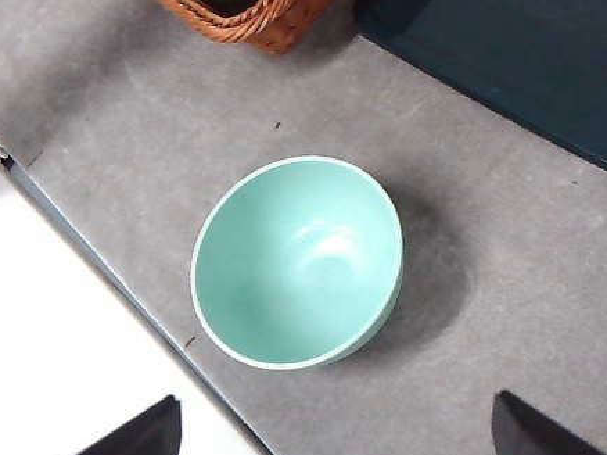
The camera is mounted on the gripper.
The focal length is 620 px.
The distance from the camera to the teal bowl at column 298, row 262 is 38.8 cm.
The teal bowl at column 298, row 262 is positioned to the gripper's left.
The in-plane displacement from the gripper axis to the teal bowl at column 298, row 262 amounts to 2.3 cm left and 6.8 cm down.
